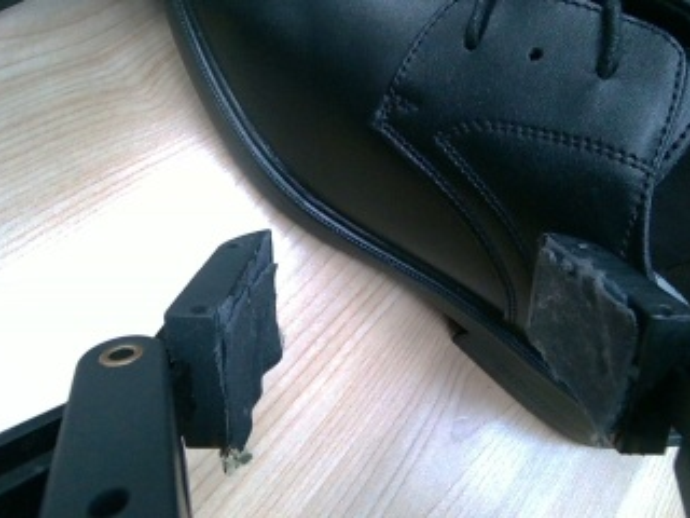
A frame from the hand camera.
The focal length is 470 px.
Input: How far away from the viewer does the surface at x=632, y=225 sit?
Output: About 10.8 cm.
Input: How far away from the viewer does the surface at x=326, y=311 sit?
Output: About 17.3 cm.
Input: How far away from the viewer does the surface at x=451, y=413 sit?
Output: About 17.5 cm.
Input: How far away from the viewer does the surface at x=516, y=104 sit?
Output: About 11.9 cm.
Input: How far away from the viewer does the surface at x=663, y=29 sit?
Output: About 11.1 cm.
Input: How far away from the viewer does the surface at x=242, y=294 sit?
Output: About 8.3 cm.
